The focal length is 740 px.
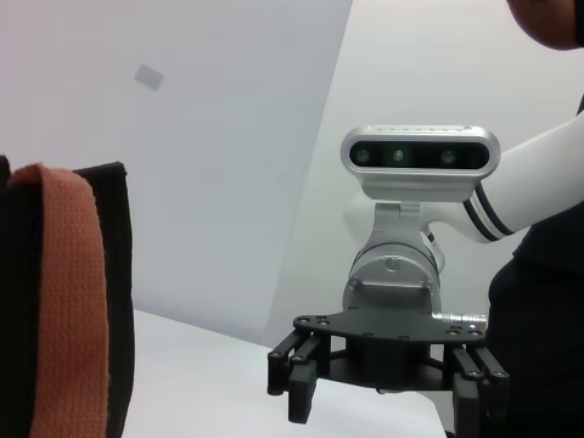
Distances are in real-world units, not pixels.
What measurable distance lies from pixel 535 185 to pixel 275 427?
0.284 meters

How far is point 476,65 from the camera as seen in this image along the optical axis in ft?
5.439

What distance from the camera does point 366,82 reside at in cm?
166.6

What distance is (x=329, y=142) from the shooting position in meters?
1.682

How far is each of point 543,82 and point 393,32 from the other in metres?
0.342

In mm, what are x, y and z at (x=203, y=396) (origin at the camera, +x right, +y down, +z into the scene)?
(-78, 157, 651)

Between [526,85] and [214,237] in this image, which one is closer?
[214,237]

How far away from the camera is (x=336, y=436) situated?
640mm

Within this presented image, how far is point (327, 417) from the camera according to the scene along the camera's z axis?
68.0cm

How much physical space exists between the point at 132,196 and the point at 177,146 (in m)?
0.080

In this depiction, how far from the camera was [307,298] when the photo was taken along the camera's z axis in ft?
5.633

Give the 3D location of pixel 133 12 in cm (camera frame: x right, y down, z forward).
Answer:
(-18.0, -23.4, 84.0)

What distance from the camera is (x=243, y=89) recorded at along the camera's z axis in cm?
84.8

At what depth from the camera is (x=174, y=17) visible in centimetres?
83.9

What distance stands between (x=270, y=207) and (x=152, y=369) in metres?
0.259

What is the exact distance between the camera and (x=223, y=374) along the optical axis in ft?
2.369

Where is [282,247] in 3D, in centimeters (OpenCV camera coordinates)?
(-1.1, 3.4, 87.0)

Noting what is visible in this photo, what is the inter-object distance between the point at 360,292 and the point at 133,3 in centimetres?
52.4

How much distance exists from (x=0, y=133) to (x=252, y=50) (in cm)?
31.1

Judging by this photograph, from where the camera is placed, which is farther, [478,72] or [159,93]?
[478,72]

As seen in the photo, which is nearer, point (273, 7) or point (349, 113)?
point (273, 7)
